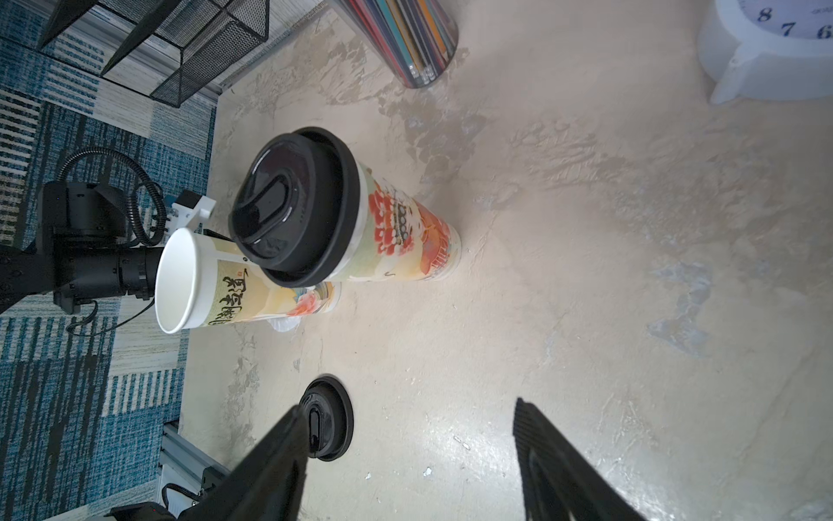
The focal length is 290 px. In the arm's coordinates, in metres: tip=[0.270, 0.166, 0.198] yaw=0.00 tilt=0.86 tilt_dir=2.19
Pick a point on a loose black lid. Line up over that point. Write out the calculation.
Loose black lid: pixel (331, 419)
Going straight down, the gripper lands at: (536, 362)
Error right in the image ≈ -0.229 m
Error up in the image ≈ -0.075 m
Image right, in the arm's axes = (cos(yaw), sin(yaw)) = (cos(0.00), sin(0.00)) = (1.000, 0.000)
Image up, in the arm's axes = (-sin(yaw), cos(yaw)) = (0.000, 1.000)
Move = error right × image right + error up × image up = -0.229 × (1.000, 0.000) + (-0.075) × (0.000, 1.000) = (-0.229, -0.075) m
Goal = tip + move = (0.270, 0.166) + (-0.229, -0.075) = (0.041, 0.091) m
Length of the move = √((-0.229)² + (-0.075)²) = 0.241 m
Lined up already (within 0.02 m)? 0.241 ≥ 0.02, so no
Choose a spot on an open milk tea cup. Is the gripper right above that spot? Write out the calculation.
Open milk tea cup: pixel (216, 279)
Going straight down, the gripper lands at: (536, 362)
Error right in the image ≈ -0.226 m
Error up in the image ≈ 0.063 m
Image right, in the arm's axes = (cos(yaw), sin(yaw)) = (cos(0.00), sin(0.00)) = (1.000, 0.000)
Image up, in the arm's axes = (-sin(yaw), cos(yaw)) = (0.000, 1.000)
Move = error right × image right + error up × image up = -0.226 × (1.000, 0.000) + 0.063 × (0.000, 1.000) = (-0.226, 0.063) m
Goal = tip + move = (0.270, 0.166) + (-0.226, 0.063) = (0.044, 0.229) m
Length of the move = √((-0.226)² + 0.063²) = 0.235 m
Lined up (within 0.02 m)? 0.235 ≥ 0.02, so no
